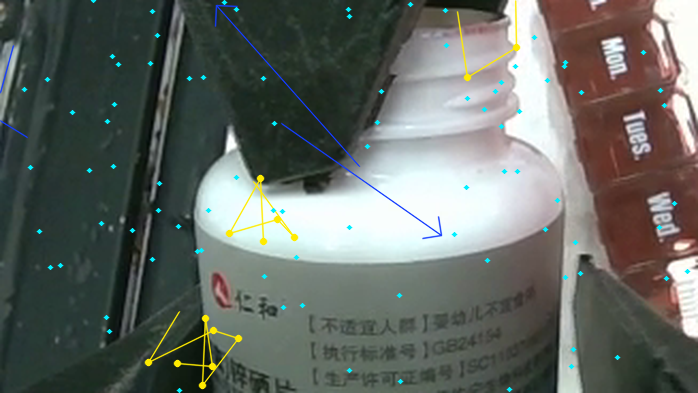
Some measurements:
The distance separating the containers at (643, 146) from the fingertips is 5.8 in.
